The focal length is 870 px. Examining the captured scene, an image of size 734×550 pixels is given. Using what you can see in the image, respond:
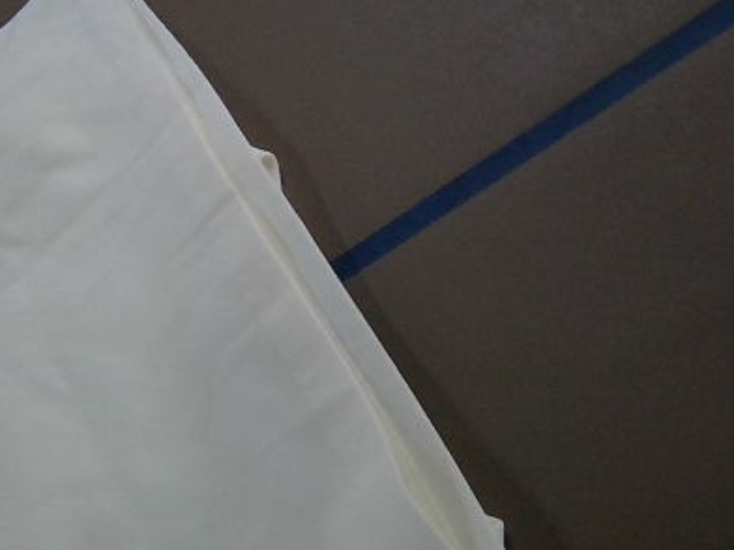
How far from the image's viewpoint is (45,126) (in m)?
0.41

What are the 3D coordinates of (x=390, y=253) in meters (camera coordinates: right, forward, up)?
(0.008, 0.318, 0.008)

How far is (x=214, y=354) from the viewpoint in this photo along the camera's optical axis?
0.33 meters

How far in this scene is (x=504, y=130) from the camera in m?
0.32

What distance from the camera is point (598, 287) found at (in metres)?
0.29

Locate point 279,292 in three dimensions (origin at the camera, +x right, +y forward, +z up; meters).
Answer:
(-0.033, 0.328, -0.007)

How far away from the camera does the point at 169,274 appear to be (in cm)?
35.2

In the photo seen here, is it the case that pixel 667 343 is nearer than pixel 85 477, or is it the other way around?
pixel 667 343

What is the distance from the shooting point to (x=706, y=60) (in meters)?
0.30

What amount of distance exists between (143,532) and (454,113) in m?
0.20

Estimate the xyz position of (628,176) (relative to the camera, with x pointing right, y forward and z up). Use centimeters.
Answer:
(8.5, 29.5, 3.2)

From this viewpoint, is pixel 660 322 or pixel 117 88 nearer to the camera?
pixel 660 322

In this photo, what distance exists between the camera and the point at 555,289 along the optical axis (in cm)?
29.2

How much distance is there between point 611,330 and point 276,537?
132mm

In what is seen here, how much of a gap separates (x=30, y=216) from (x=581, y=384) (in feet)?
0.84

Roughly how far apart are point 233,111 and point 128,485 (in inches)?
6.31

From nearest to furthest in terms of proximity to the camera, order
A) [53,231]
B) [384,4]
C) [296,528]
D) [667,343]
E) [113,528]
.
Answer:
[667,343] → [296,528] → [113,528] → [384,4] → [53,231]

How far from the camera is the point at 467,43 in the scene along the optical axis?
13.07 inches

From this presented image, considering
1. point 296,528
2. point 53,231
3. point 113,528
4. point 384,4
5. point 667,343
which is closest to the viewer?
point 667,343

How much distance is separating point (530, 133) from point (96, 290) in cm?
19.0

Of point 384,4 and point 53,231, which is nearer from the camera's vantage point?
point 384,4

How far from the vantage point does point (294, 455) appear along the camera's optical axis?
304 millimetres

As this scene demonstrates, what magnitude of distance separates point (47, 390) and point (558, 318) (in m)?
0.21
